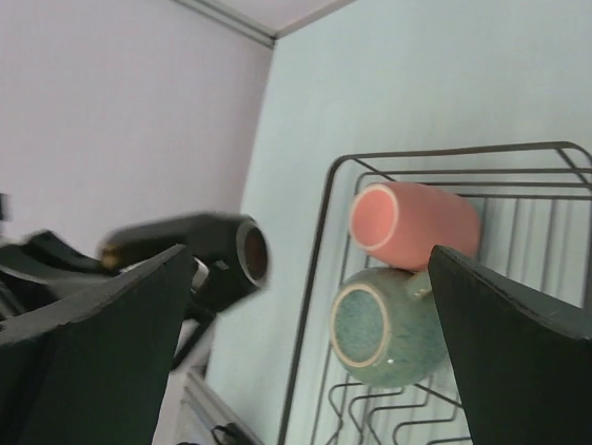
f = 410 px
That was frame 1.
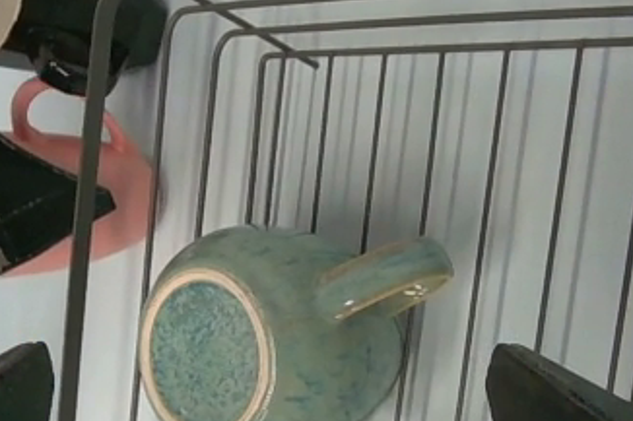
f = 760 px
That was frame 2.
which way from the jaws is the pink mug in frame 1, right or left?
Right
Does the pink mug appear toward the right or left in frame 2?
Left
